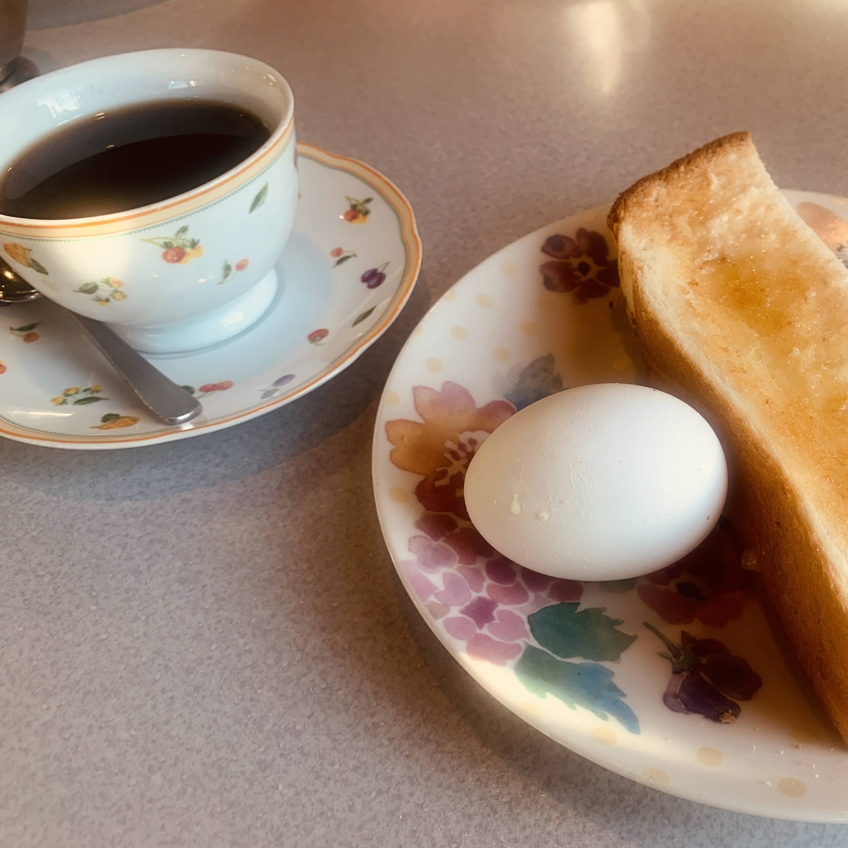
The overall length of the coffee cup pedestal base seen at (204, 323) works out to 0.04 m.
The width of the white eggshell seen at (598, 483) is 0.04 m.
The image puts the spoon handle seen at (141, 375) at a depth of 0.26 m.
